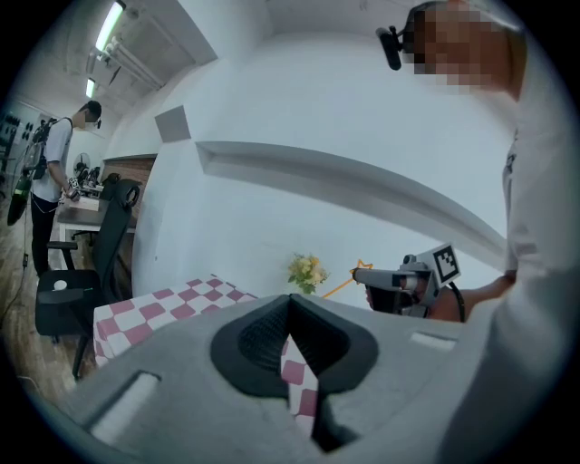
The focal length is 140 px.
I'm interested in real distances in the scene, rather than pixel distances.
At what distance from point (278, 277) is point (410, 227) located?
0.704 meters

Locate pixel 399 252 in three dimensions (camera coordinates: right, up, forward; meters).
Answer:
(0.523, -0.105, 0.554)

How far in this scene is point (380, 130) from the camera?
0.443m

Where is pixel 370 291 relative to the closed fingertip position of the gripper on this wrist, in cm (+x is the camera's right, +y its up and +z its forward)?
(14.5, -6.3, 11.8)

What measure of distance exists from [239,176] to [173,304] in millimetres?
707

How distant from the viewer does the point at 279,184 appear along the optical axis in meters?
0.686

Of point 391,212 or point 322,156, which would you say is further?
point 391,212

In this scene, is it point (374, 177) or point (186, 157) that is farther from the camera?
point (186, 157)

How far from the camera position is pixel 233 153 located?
0.723 meters

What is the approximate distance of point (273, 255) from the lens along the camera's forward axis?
2.205ft

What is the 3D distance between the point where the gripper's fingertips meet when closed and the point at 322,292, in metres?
0.579

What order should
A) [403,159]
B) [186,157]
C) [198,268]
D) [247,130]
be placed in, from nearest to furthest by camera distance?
[403,159]
[247,130]
[186,157]
[198,268]

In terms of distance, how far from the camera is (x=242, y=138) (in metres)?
0.564

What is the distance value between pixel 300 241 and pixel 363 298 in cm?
42.0

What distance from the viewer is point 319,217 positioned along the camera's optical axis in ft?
2.094

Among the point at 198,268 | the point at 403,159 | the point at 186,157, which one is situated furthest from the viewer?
the point at 198,268

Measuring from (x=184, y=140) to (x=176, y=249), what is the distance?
69.5 cm

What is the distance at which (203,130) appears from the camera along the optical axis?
0.631 m

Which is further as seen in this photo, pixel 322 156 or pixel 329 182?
pixel 329 182

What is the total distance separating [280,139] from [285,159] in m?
0.126

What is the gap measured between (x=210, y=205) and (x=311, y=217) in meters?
0.612

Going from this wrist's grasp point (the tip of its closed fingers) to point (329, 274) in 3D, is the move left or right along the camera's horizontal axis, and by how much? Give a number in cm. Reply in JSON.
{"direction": "right", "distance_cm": 17.5}

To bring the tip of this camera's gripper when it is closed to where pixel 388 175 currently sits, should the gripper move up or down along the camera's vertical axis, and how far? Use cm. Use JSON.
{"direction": "up", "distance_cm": 27.9}

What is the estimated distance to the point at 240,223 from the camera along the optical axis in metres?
0.717

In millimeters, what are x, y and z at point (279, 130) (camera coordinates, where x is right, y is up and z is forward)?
(-49, 444, 528)

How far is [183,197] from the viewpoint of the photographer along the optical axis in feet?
2.305

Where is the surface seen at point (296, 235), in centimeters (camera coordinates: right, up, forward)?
(3.0, -2.2, 65.5)
